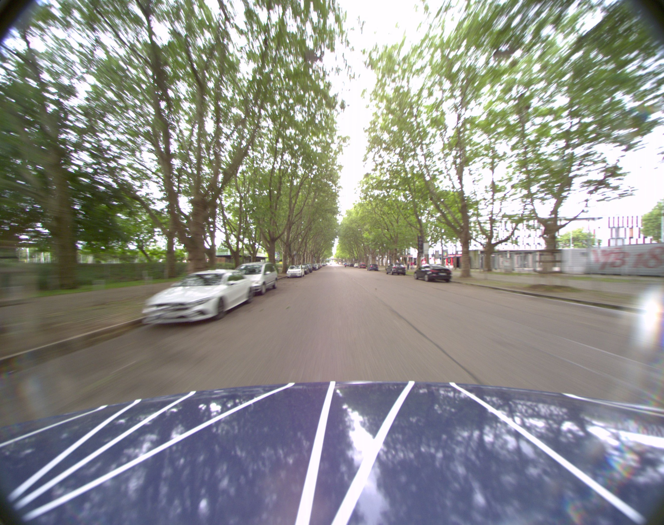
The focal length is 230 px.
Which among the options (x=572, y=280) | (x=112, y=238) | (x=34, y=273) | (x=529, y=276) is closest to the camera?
(x=34, y=273)

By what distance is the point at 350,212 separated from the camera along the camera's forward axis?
63.4 m

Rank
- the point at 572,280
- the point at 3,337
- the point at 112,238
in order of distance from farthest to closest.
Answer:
the point at 112,238, the point at 572,280, the point at 3,337

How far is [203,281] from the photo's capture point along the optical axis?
7657mm

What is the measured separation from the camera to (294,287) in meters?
16.0

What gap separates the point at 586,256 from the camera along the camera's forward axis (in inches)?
880

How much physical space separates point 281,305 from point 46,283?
1341 centimetres

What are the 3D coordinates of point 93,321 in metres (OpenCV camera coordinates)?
(-7.01, 1.66, 6.83)

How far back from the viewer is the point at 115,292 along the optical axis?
12398 millimetres

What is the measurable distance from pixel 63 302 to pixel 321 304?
10.7 m

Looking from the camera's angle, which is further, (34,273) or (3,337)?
(34,273)

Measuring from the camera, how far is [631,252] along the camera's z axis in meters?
19.1

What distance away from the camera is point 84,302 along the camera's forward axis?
9.67 metres

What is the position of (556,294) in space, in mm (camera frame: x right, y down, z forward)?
(10642, 1380, 11102)

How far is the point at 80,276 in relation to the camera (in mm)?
13948

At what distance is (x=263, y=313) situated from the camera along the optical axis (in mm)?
8116

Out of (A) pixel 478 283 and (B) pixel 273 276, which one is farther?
(A) pixel 478 283

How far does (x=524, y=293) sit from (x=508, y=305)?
4.12 meters

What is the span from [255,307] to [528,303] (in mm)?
10703

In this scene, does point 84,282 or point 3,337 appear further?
point 84,282

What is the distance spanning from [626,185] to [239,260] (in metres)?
40.8

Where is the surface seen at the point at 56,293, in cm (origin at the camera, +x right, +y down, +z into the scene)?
(-1295, 135, 1092)

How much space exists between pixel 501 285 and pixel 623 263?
46.9 ft
